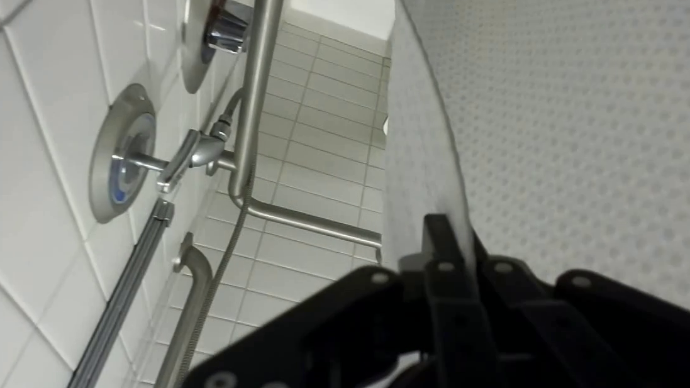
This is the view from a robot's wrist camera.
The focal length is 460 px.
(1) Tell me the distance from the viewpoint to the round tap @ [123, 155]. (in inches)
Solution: 16.7 in
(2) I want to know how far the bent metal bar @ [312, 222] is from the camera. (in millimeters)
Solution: 1178 mm
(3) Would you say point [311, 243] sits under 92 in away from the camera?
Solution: yes
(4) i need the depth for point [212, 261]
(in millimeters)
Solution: 1085 mm
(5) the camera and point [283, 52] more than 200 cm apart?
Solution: no
